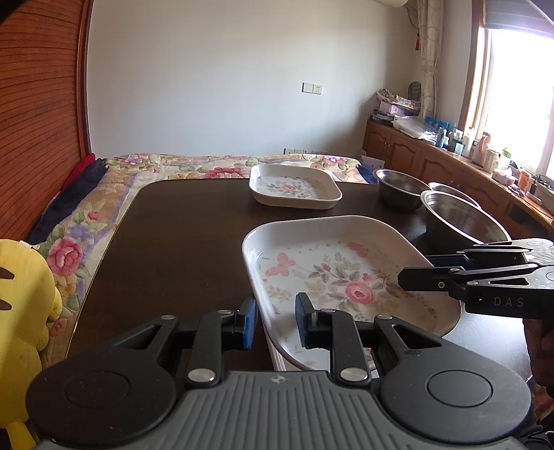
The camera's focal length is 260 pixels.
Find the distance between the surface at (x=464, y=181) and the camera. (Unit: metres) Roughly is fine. ~1.25 metres.
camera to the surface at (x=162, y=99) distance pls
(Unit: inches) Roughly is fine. ~65 inches.
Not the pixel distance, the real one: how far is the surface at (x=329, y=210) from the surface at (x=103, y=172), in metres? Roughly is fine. ~1.06 metres.
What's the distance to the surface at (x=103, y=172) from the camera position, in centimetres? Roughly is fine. ~94 centimetres.
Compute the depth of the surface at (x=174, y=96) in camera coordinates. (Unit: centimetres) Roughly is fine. ~167 centimetres.
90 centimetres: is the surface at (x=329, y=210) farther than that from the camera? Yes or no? No.
